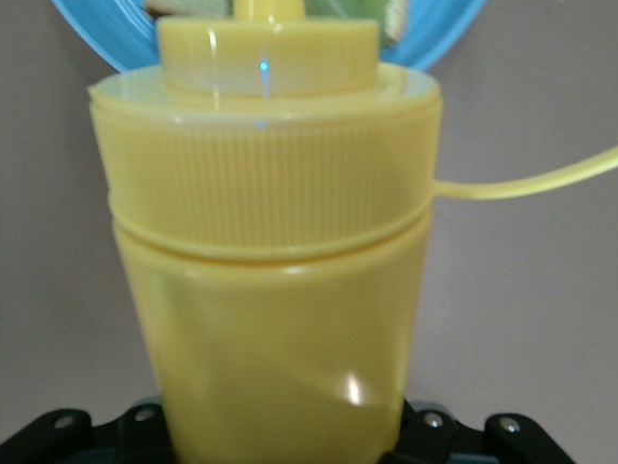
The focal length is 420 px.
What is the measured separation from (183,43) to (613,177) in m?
0.22

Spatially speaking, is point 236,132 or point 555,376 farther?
point 555,376

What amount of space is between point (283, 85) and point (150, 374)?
19.2 cm

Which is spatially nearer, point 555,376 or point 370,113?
point 370,113

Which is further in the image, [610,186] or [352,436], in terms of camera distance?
[610,186]

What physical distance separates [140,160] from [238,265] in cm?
2.4

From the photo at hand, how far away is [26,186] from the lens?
0.20 m

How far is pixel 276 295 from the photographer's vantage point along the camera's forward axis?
0.08 metres

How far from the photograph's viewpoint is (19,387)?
22.2cm

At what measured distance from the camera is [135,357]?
21.9 cm

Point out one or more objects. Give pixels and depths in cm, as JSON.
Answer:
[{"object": "blue plate", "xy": [452, 17], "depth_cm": 16.9}, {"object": "ribbed yellow bottle", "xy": [274, 287], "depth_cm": 7.5}]

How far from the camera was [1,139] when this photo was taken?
7.86 inches

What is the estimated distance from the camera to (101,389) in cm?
22.2

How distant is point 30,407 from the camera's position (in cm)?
22.4

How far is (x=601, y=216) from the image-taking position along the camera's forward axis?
206mm

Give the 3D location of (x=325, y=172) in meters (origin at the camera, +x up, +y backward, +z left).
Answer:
(0.010, -0.071, -0.003)

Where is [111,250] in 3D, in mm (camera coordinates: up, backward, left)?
(-9, -209, 97)

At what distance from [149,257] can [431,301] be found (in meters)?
0.17
